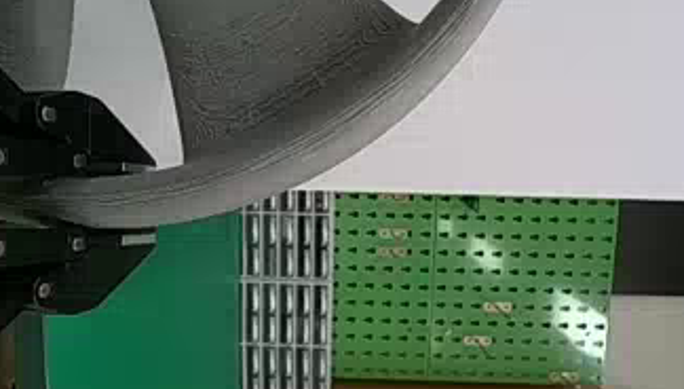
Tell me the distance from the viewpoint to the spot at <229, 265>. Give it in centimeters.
100.3
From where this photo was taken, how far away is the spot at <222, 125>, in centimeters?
13.9
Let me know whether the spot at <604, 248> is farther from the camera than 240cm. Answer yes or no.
no
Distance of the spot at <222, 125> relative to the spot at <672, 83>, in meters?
0.366
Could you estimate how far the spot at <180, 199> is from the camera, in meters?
0.117
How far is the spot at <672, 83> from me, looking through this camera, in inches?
13.8
